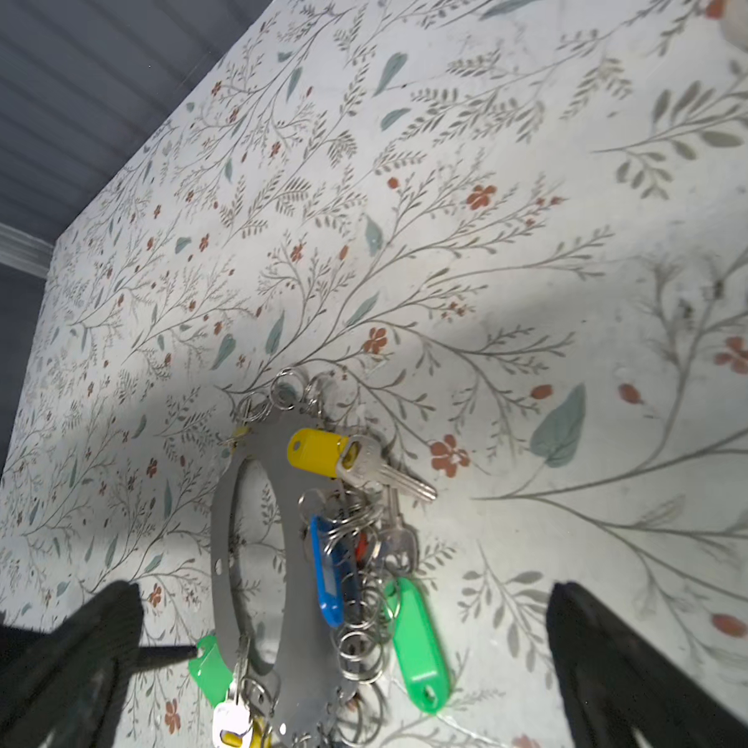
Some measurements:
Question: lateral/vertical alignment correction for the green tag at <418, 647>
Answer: That's 3.4 centimeters to the right and 9.8 centimeters down.

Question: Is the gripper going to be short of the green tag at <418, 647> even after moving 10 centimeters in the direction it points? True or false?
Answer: false

